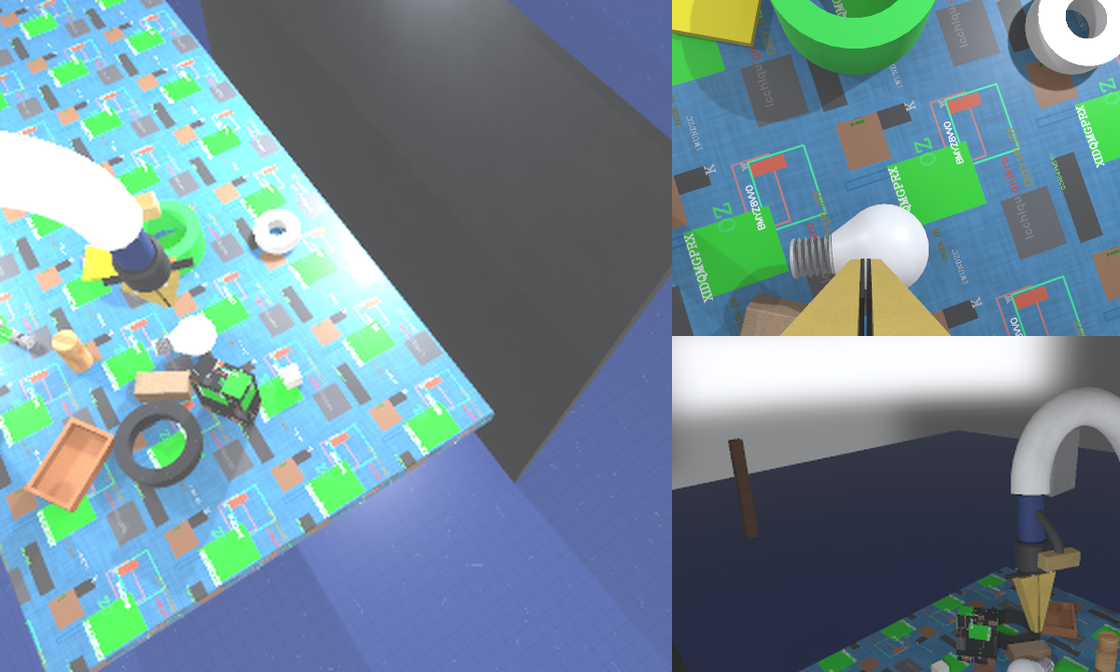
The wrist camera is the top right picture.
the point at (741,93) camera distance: 0.24 metres.
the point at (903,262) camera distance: 0.19 metres.
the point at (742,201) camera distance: 0.24 metres.
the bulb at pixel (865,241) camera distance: 0.20 metres.
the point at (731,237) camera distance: 0.23 metres.
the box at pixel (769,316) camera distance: 0.21 metres.
